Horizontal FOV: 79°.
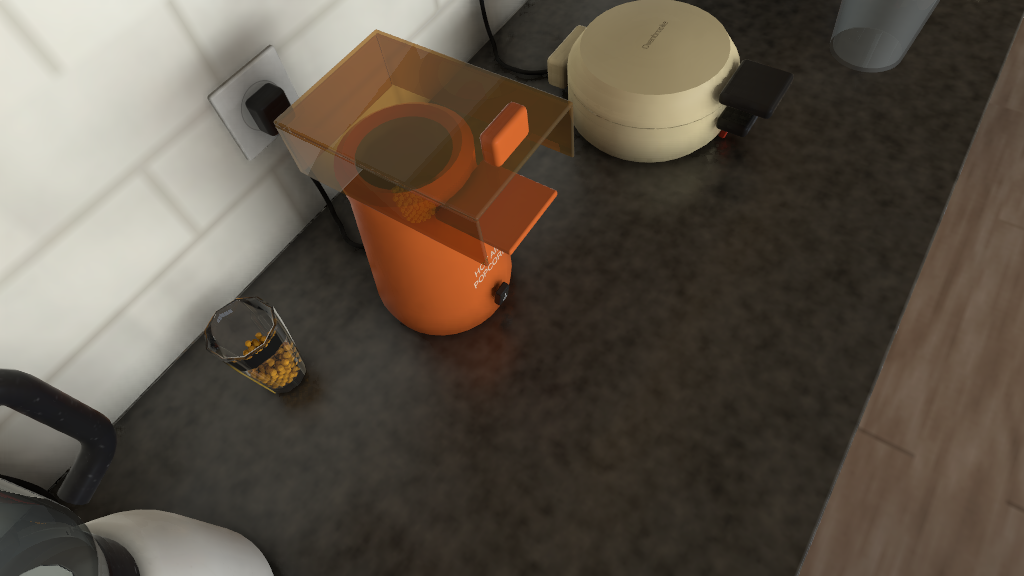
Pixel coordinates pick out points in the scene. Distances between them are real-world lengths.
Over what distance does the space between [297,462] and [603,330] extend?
327 millimetres

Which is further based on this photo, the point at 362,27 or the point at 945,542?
the point at 945,542

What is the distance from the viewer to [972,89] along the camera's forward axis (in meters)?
0.770

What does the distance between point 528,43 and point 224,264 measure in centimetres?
51.5

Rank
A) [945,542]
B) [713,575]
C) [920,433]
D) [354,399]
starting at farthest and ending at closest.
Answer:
1. [920,433]
2. [945,542]
3. [354,399]
4. [713,575]

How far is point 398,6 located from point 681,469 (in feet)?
1.937

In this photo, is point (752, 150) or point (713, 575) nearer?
point (713, 575)

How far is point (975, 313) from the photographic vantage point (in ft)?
5.169

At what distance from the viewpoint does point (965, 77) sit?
78.2 cm

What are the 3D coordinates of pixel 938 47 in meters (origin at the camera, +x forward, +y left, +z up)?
(0.814, -0.553, 0.312)

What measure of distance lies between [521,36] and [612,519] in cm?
67.5

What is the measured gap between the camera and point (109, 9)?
47.3 cm

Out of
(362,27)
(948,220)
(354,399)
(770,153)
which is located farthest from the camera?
(948,220)

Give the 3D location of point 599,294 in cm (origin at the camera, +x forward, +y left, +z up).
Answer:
(66.8, -9.3, -0.7)

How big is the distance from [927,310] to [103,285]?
175.6cm

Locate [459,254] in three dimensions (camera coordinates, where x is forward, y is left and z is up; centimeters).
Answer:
(56.6, 4.7, 3.0)

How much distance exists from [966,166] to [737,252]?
1.595 meters

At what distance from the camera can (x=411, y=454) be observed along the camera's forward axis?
1.953 ft

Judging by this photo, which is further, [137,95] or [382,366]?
[382,366]

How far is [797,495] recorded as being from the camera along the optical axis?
0.543 m

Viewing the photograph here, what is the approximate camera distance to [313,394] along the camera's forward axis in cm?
63.8

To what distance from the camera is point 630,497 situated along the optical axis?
0.555 m

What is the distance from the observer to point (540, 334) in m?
0.649
